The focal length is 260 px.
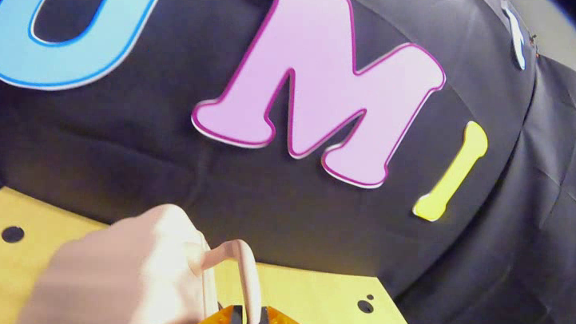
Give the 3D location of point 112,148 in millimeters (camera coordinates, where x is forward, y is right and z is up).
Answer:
(306, -251, 29)

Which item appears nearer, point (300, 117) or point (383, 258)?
point (300, 117)

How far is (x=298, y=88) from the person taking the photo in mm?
329

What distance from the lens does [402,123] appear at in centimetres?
39.5

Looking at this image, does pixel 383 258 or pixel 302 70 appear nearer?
pixel 302 70

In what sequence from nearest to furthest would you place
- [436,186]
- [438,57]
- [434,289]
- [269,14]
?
[269,14]
[438,57]
[436,186]
[434,289]

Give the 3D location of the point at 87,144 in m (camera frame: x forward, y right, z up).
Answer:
(0.290, -0.289, 0.039)

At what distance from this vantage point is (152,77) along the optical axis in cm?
27.4

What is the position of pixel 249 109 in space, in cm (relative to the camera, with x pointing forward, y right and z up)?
(32.8, -4.9, 7.9)

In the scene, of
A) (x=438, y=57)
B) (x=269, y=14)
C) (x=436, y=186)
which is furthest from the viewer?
(x=436, y=186)

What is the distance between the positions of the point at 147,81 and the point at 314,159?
27.1 centimetres

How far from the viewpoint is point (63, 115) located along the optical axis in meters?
0.252

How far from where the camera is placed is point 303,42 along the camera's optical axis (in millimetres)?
300

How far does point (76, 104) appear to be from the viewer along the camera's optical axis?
0.253m

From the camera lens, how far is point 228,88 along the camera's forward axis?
30.8 centimetres

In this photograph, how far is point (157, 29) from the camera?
0.246m

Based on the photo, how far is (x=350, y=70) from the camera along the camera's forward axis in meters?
0.334

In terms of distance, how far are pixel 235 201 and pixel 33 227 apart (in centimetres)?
44.2

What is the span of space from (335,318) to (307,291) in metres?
0.105

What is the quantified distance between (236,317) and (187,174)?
0.955 ft

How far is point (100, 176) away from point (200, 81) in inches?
9.26

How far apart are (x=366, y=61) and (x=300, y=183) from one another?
0.241 metres
